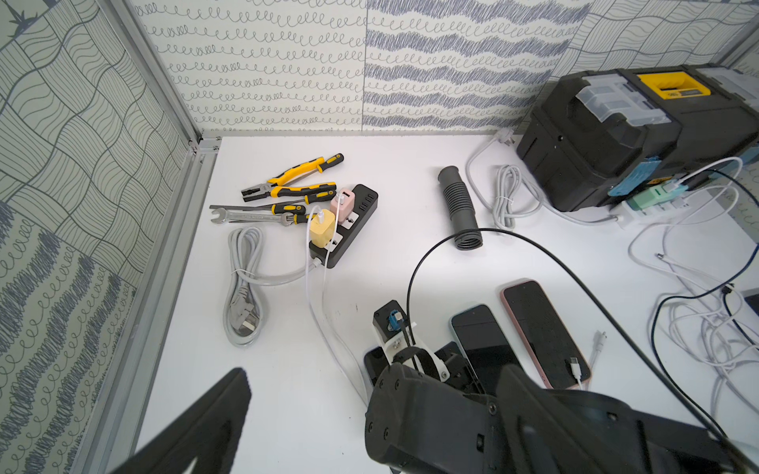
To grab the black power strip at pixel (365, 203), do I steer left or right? left
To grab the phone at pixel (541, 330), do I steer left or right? right
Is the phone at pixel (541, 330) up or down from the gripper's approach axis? down
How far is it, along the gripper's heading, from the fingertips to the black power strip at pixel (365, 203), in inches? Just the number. 15.5
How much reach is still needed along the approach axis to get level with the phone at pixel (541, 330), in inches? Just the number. 9.5
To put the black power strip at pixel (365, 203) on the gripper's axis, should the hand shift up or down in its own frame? down
